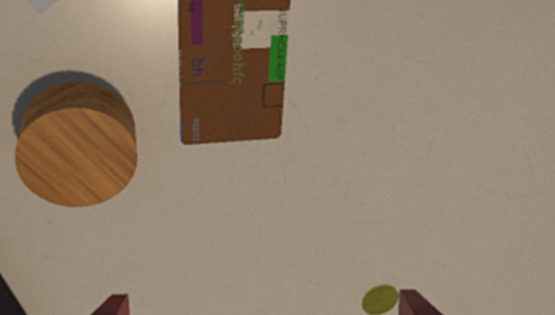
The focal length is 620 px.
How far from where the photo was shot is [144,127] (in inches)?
12.49

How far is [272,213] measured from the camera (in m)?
0.37

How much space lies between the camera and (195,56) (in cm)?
30.2

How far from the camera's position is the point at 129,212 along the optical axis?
1.125 feet

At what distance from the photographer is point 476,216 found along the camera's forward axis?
0.41 metres

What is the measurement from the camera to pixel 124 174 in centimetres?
29.8

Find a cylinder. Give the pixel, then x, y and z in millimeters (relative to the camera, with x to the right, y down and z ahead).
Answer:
(77, 145), at (-91, -6, 284)

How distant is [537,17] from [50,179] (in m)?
0.27

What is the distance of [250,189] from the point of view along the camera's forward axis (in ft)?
1.16

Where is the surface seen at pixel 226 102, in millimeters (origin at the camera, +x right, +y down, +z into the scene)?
(-26, -28, 319)

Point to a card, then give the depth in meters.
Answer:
(232, 60), 0.308 meters

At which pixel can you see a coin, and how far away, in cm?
(379,300), 42.5 cm

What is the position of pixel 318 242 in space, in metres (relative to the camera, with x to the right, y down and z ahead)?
(0.025, 0.052, 0.387)

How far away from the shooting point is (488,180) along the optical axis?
392 millimetres
